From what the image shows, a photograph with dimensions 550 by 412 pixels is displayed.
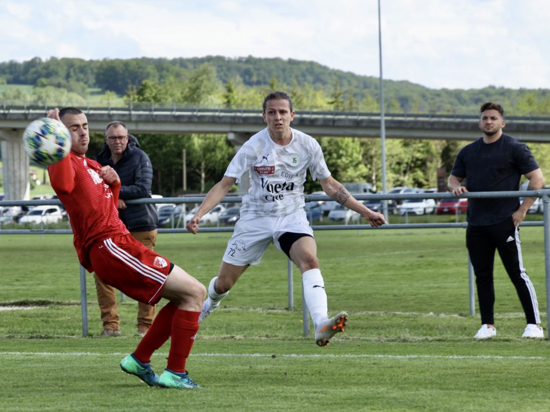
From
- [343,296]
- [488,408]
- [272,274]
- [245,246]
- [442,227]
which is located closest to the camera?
[488,408]

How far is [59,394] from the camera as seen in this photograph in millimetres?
5411

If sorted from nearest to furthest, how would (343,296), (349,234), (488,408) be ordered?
(488,408) < (343,296) < (349,234)

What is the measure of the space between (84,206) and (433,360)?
293 centimetres

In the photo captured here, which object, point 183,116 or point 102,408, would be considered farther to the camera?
point 183,116

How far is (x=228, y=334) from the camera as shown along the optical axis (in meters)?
9.10

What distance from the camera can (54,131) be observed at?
5104 mm

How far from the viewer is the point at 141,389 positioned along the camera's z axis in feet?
18.5

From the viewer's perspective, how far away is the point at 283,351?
741 centimetres

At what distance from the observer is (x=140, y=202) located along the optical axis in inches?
346

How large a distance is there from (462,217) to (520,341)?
54.2 feet

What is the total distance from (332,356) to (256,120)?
213 ft

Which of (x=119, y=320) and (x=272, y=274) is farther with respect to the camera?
(x=272, y=274)

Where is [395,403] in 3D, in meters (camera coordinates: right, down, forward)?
(0.68, 1.11, 4.92)

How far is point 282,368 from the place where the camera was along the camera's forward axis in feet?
20.8

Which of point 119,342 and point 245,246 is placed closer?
point 245,246

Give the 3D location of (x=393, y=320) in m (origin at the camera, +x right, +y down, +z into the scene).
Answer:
(1.43, 1.38, 10.54)

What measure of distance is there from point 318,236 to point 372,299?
2318cm

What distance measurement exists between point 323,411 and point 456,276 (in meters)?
12.9

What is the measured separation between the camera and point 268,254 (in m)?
25.7

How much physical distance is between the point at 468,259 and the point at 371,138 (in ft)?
229

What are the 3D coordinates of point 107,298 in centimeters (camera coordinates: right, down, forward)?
(-172, 96, 898)

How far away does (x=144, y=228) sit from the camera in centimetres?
932
